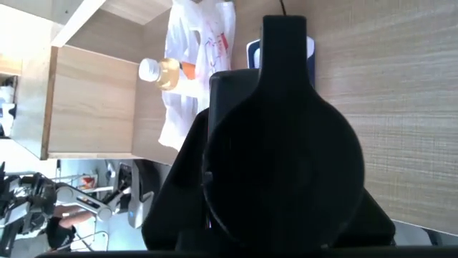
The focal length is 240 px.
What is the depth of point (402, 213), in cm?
29.3
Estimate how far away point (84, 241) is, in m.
2.81
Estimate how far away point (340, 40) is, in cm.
37.1
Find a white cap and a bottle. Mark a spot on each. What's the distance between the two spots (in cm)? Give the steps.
White cap: at (150, 67), depth ≈ 41.9 cm
Bottle: at (170, 74), depth ≈ 43.8 cm
Difference across the image ≈ 3.2 cm
Depth difference = 43.8 − 41.9 = 1.9 cm
Total distance = √(difference across the image² + depth difference²) = √(3.2² + 1.9²) = 3.7 cm
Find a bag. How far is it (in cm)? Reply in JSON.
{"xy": [201, 32], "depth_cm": 46.3}
